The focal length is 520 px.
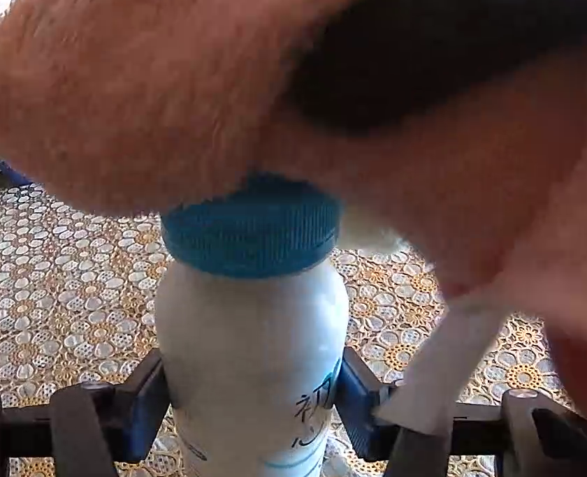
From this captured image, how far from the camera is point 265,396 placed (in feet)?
0.34

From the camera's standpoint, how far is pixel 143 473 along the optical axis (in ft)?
0.68

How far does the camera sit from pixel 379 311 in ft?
0.96

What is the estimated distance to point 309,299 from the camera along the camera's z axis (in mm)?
99

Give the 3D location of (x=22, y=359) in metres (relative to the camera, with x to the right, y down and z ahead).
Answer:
(-0.153, 0.069, 0.263)

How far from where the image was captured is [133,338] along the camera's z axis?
28.0 centimetres

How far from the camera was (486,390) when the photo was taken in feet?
0.79

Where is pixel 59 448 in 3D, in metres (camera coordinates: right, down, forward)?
(-0.036, 0.033, 0.072)

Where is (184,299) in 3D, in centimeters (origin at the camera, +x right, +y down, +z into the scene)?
(-2.1, 1.2, 9.9)

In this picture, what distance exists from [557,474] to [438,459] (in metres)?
0.02

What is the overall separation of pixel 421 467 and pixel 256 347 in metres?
0.04

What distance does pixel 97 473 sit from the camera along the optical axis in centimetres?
6.7

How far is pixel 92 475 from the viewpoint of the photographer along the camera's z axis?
6.6cm

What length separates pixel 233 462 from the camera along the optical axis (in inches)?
4.67

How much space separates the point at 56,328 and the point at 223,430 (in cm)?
21.5

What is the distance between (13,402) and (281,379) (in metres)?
0.20

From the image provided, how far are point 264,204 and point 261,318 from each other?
2.2 centimetres
